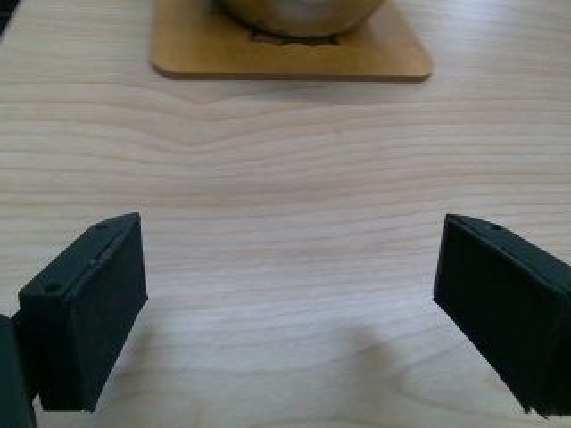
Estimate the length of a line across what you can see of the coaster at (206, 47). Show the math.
Real size ≈ 13.8 cm
Edge pixels: (154, 37), (418, 41)
Apparent size = √((418 − 154)² + (41 − 37)²) = 264 px
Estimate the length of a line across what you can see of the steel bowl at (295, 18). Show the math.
Real size ≈ 6.3 cm
Edge pixels: (238, 18), (366, 18)
Apparent size = 366 − 238 = 128 px
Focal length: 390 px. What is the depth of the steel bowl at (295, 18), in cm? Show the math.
Distance from the camera = focal length × real size / apparent size = 390 × 6.3 / 128 = 19.2 cm
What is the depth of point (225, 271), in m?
0.121
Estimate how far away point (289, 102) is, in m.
0.172
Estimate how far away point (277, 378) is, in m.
0.105
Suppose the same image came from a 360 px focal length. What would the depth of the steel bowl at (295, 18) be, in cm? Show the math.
Distance from the camera = focal length × real size / apparent size = 360 × 6.3 / 128 = 17.7 cm
